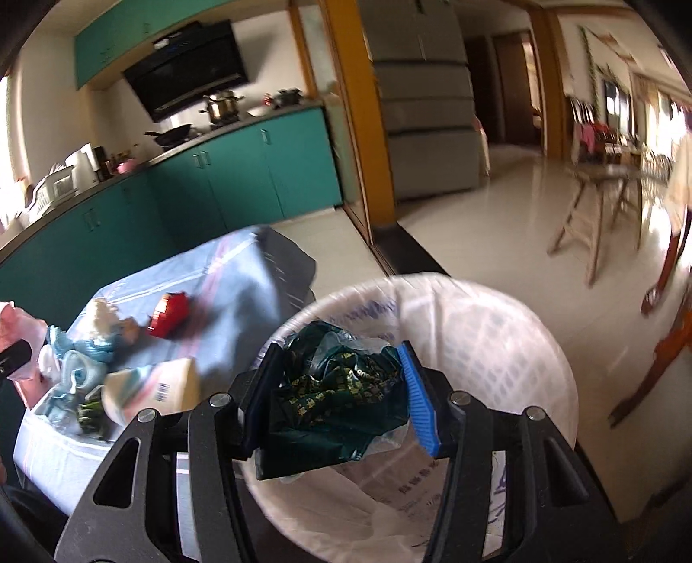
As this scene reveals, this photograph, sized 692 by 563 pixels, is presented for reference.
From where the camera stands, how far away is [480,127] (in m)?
1.794

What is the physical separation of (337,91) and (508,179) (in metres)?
1.717

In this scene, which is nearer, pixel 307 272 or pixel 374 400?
pixel 374 400

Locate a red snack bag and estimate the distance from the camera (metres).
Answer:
(168, 309), 0.258 metres

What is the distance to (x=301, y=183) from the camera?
1.695 metres

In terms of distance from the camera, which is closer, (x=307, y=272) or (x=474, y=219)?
(x=307, y=272)

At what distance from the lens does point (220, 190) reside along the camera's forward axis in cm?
158.2

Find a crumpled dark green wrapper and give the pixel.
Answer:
(337,394)

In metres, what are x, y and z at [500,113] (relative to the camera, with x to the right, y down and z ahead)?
(2.513, -2.670, 3.081)

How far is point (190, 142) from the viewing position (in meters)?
1.352

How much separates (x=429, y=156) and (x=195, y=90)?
1.844 metres

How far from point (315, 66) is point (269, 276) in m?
1.756

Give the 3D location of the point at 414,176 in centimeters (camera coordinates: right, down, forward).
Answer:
(47.4, -69.5, 163.7)

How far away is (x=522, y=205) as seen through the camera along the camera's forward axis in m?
1.465

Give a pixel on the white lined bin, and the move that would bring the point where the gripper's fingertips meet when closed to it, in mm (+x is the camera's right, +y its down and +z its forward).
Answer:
(497,346), offset (166, 34, 118)

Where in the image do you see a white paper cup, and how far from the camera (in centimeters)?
[151,385], 16.8 centimeters

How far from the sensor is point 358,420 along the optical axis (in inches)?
3.58

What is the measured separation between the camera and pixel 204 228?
1695 mm

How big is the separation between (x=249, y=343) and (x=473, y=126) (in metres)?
1.988

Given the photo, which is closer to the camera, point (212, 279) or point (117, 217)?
point (212, 279)

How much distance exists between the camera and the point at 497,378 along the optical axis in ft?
0.826
